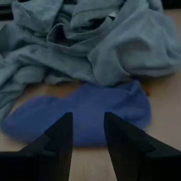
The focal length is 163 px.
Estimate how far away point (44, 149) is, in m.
0.061
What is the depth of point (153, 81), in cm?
20.5
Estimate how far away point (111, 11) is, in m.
0.165
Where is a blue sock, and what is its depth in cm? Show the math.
Position in the image: (79, 116)
Opposite edges: (3, 120), (150, 111)
Size in pixels = √((150 - 3)² + (120 - 111)²) = 147 px
True size ≈ 15.3 cm
Depth = focal length · true size / size in pixels = 163 · 15.3 / 147 = 17.0 cm
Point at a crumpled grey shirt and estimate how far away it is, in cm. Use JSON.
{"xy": [87, 40], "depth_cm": 17.4}
